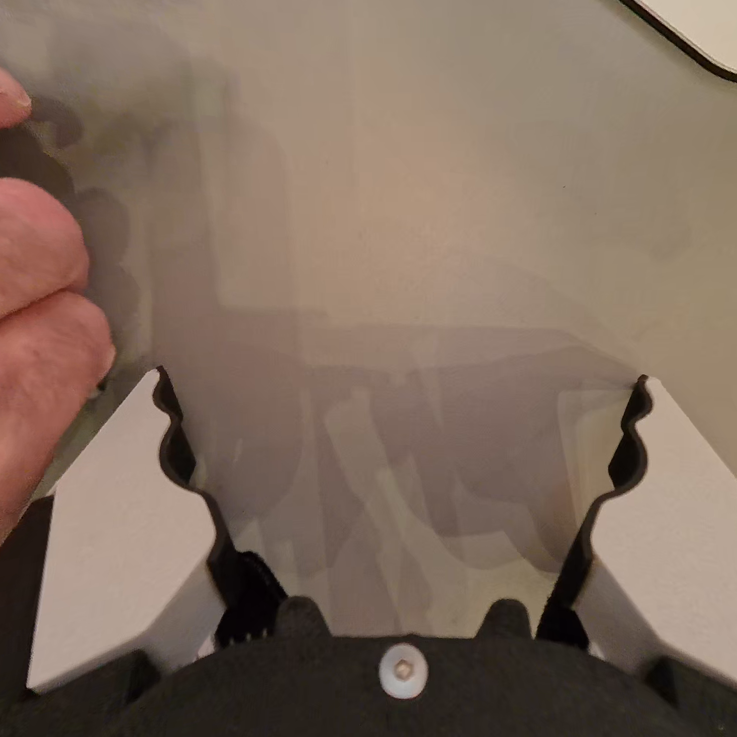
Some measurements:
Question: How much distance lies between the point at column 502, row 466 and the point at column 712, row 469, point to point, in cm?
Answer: 6.0

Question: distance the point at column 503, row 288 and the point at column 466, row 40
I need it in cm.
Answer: 10.6

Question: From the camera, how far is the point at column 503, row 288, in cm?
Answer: 14.4

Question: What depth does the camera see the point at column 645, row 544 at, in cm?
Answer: 6.4

